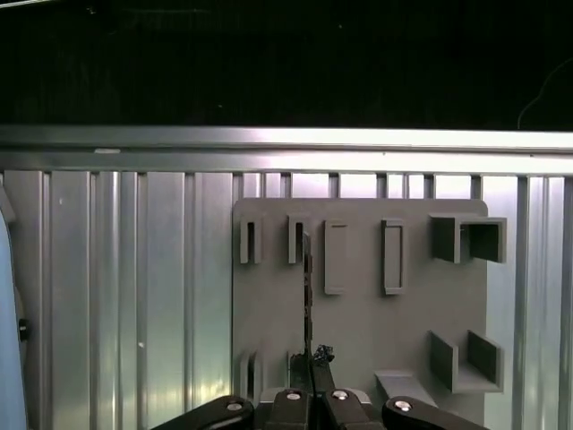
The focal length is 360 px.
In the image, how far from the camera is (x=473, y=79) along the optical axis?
0.997 meters

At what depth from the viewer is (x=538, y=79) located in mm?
1012

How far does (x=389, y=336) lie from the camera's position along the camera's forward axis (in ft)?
0.946

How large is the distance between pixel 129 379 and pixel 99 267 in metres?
0.097

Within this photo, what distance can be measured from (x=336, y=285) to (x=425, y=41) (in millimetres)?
977

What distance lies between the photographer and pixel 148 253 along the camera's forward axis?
29.2 cm

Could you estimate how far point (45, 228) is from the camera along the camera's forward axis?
29.0 cm

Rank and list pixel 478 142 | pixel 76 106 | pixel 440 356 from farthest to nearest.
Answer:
pixel 76 106, pixel 478 142, pixel 440 356

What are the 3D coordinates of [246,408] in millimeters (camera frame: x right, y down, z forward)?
(-11, 55, 102)

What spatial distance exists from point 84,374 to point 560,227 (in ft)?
1.376

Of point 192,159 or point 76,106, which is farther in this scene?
point 76,106

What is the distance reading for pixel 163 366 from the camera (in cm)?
29.5

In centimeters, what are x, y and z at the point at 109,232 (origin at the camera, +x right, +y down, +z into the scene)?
(-14.5, 1.0, 29.1)

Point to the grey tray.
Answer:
[358, 332]

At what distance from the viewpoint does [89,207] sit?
29.1cm

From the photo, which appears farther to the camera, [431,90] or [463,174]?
[431,90]

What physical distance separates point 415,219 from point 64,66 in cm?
108.8

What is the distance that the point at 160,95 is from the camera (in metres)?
0.969
